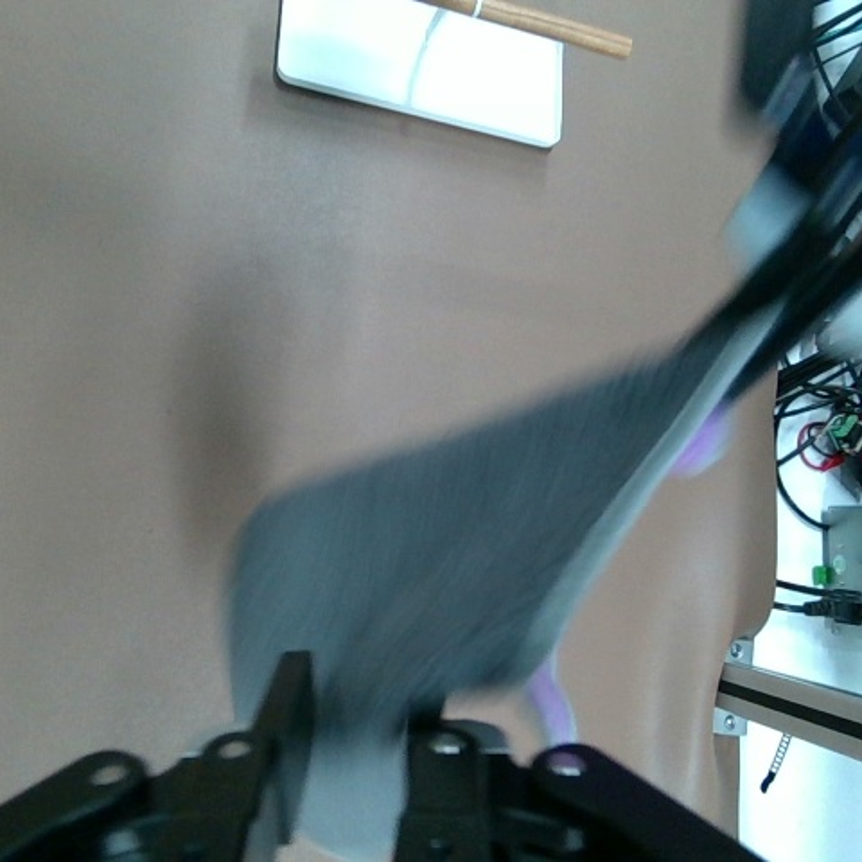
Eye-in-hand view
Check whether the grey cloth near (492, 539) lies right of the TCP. Yes.
